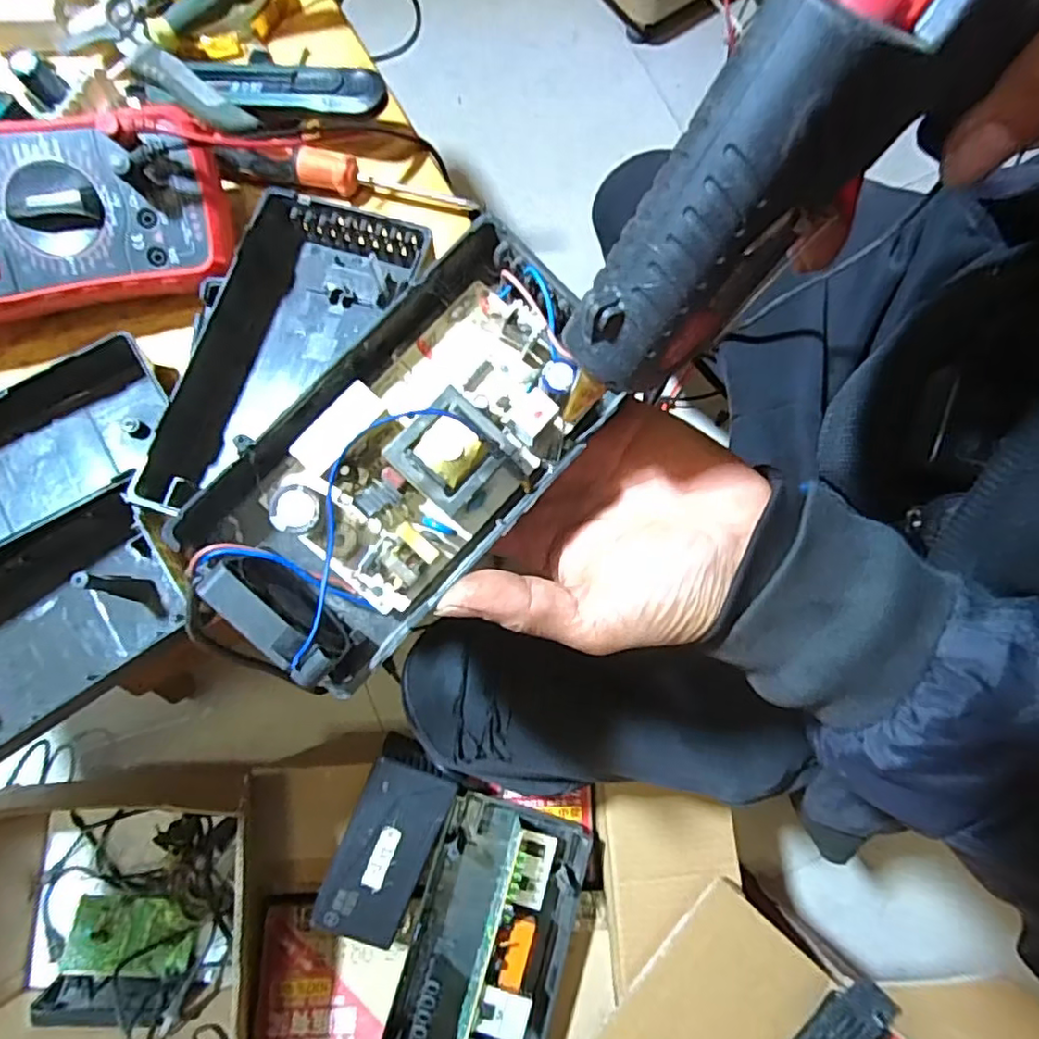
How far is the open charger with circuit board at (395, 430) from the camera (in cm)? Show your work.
Edges: (232, 632), (573, 295)
Real size ≈ 18.0 cm
Size in the image = √((573 − 232)² + (632 − 295)²) = 479 px
Focal length ≈ 620 px
Distance = focal length × real size / size in the image = 620 × 18.0 / 479 = 23.3 cm
